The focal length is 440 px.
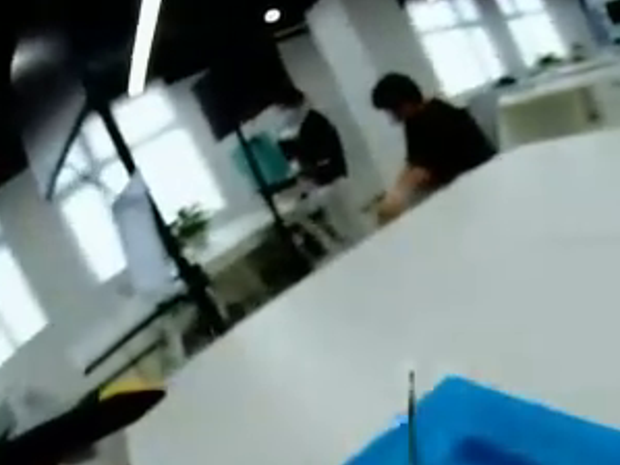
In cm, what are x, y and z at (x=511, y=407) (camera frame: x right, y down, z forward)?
(11.1, 9.8, 21.3)

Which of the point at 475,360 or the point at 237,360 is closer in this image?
the point at 475,360

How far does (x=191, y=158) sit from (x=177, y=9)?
132.3cm

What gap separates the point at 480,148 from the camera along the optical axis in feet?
6.18

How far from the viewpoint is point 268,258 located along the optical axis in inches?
104.42

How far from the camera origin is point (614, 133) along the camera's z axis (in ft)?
2.66

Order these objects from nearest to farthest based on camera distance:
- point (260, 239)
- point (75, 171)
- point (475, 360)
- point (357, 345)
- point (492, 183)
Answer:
point (475, 360)
point (357, 345)
point (492, 183)
point (260, 239)
point (75, 171)

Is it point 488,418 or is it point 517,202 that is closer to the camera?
point 488,418

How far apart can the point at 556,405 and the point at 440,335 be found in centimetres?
17.6

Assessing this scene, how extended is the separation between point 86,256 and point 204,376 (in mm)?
3281

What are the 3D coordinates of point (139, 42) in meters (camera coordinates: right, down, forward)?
(-1.264, -1.356, 2.778)

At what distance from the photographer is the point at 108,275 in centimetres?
347.7

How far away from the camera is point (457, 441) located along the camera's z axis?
25.9 cm

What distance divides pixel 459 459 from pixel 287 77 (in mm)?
1767

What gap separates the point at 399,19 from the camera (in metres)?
3.67

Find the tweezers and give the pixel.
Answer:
(411, 432)

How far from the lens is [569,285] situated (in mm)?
378

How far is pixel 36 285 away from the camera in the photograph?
10.632 ft
